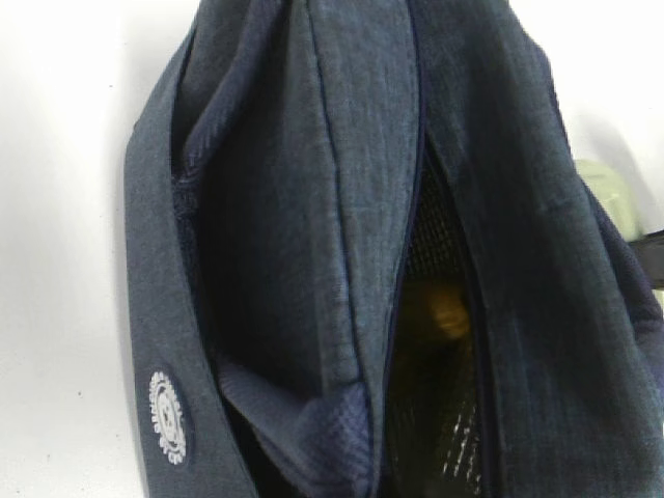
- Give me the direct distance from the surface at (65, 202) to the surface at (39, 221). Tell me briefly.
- Roughly 0.013 m in a straight line.
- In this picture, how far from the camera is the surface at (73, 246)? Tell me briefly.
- Around 0.230 m.
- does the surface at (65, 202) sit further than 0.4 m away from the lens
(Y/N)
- N
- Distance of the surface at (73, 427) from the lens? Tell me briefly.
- Estimated at 0.216 m.
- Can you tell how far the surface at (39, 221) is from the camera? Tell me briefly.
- Looks like 0.227 m.
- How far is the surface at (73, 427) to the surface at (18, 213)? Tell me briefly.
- Around 0.095 m.
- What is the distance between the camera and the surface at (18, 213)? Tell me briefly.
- 0.225 m.
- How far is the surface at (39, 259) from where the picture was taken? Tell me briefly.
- 0.224 m, roughly.
